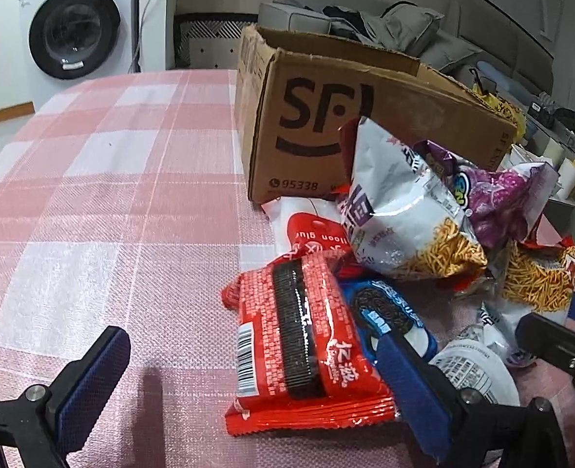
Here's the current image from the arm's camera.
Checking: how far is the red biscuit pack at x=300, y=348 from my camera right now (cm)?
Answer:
10.8cm
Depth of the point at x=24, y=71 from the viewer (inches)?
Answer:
41.6in
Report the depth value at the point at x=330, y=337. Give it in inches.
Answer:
4.3in
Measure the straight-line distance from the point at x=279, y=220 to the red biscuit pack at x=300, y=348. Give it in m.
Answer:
0.104m
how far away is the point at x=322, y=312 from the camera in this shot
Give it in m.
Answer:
0.117m
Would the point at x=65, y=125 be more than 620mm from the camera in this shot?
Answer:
no
